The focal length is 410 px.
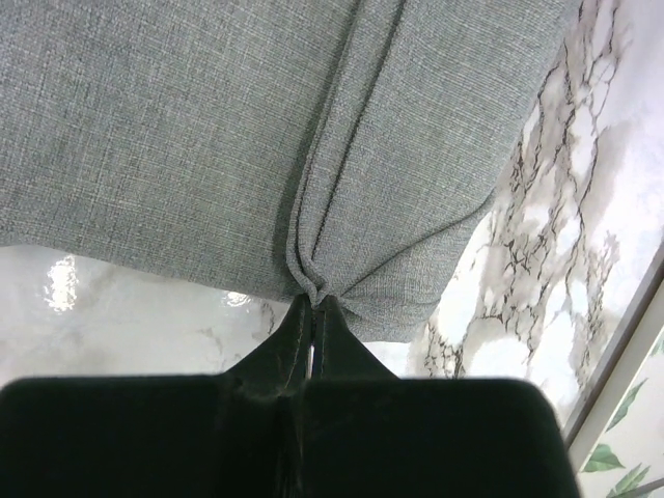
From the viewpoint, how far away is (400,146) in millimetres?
141

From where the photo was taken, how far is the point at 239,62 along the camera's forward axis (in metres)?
0.122

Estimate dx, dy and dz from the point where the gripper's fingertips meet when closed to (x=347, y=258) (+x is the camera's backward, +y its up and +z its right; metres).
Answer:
(0.000, 0.017, 0.011)

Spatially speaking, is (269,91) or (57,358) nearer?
(269,91)

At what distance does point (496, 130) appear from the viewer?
0.145 m

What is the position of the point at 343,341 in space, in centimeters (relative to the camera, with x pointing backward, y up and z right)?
(-9.9, -2.2, 0.2)

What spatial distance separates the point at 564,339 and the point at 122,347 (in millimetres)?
235

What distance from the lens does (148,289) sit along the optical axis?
0.513 ft

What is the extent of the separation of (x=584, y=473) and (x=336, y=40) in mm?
338

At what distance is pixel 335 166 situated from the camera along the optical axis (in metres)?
0.137

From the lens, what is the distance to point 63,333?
15.3cm

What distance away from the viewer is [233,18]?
12.0cm

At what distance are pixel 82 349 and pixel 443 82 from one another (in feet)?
0.548

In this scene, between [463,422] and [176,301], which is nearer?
[463,422]

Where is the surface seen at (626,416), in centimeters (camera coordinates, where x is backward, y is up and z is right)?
(-28.1, -11.5, 20.3)

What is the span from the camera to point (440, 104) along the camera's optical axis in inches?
5.50

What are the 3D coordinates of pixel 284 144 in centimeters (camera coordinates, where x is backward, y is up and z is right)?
(-13.4, 3.5, -1.6)

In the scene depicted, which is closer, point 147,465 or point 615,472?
point 147,465

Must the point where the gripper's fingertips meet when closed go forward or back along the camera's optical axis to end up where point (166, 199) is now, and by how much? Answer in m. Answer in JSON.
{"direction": "back", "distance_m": 0.022}

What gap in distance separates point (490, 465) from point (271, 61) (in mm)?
125

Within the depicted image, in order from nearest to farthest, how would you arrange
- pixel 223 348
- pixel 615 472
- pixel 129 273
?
pixel 129 273
pixel 223 348
pixel 615 472

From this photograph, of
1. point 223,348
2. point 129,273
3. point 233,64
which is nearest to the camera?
point 233,64

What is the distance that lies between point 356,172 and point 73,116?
8.6cm

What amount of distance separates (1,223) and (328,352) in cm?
10.4

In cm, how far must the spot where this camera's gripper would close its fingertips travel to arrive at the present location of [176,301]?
5.8

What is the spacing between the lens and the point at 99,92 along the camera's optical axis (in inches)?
4.47

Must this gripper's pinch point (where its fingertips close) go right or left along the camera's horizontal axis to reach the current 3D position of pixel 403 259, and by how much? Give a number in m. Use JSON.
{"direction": "right", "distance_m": 0.032}
